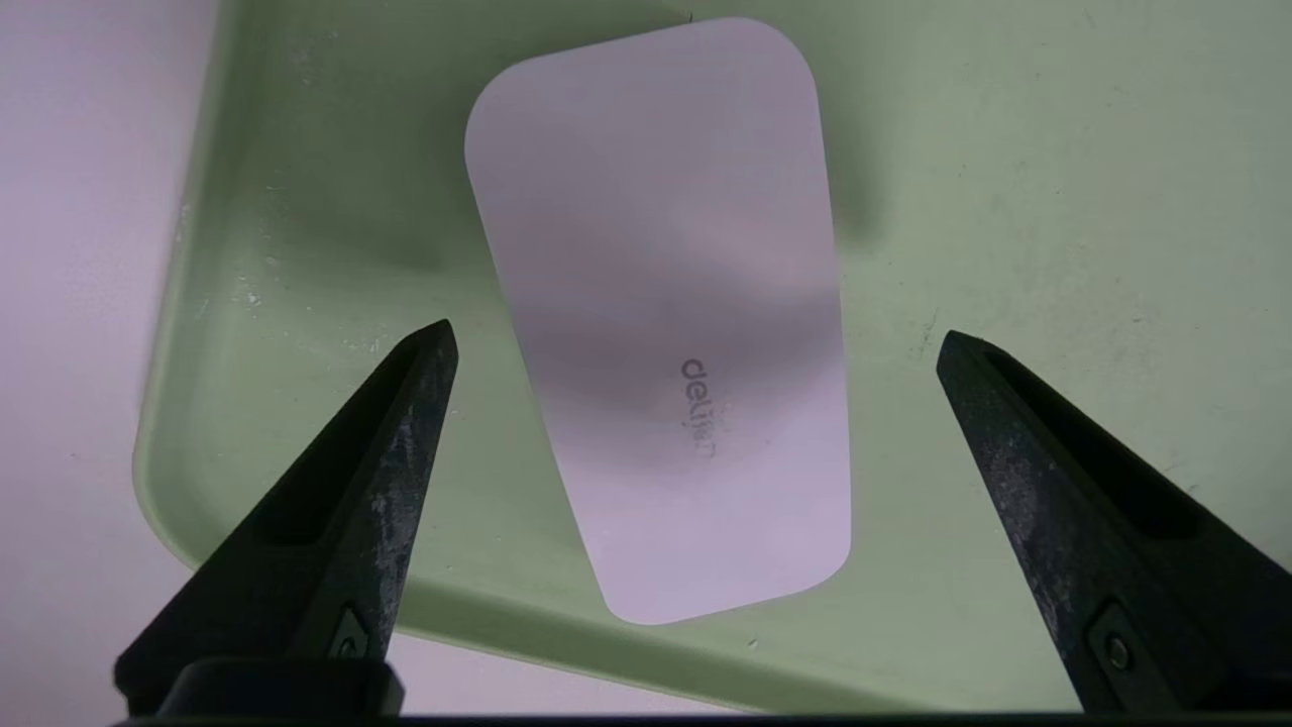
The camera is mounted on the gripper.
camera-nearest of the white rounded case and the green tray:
the white rounded case
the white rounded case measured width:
61 millimeters
